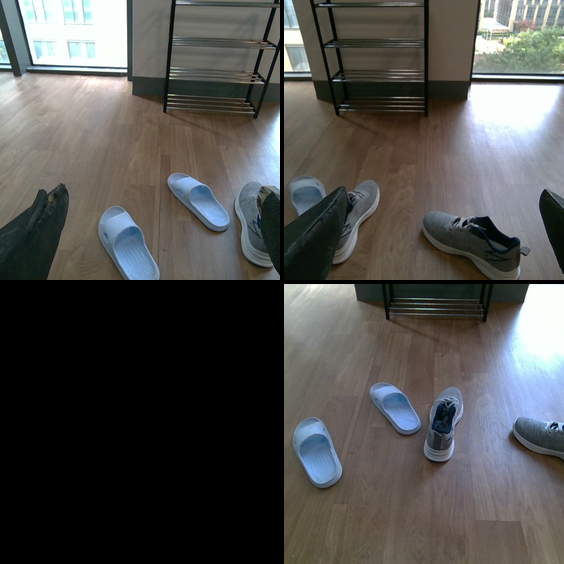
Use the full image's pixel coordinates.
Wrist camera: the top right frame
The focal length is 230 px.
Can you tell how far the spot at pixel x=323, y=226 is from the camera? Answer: around 7.7 centimeters
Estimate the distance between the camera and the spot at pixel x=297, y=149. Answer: around 96.3 centimeters
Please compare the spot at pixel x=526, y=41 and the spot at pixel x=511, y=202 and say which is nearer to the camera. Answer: the spot at pixel x=511, y=202
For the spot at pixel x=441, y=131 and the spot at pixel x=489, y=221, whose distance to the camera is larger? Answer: the spot at pixel x=441, y=131
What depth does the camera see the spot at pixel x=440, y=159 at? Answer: around 91.6 centimeters
